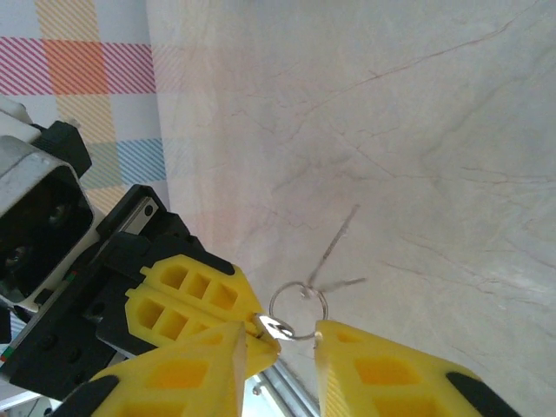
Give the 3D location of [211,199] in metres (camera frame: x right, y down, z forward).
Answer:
(-0.080, -0.013, 0.439)

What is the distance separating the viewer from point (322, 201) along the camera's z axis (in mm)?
230

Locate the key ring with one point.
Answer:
(298, 308)

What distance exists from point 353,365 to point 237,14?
0.990 feet

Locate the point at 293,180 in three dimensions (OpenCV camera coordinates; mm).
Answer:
(15, -22, 259)

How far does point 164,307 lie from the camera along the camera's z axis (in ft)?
0.46

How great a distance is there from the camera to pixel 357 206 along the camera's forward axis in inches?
7.89

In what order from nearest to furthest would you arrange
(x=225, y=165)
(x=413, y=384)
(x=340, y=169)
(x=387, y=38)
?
(x=413, y=384) < (x=387, y=38) < (x=340, y=169) < (x=225, y=165)

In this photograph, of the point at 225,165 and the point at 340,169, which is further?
the point at 225,165

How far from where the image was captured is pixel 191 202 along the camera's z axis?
0.53 m

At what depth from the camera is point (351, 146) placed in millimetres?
196

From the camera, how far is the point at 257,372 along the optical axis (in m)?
0.14

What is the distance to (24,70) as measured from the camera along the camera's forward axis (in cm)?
56.0

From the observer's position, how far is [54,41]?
1.868ft

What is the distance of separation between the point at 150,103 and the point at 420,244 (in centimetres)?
63.5

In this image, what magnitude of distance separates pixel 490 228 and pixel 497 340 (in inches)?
1.88

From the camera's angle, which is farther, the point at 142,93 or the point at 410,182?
the point at 142,93

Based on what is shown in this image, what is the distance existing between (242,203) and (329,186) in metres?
0.15
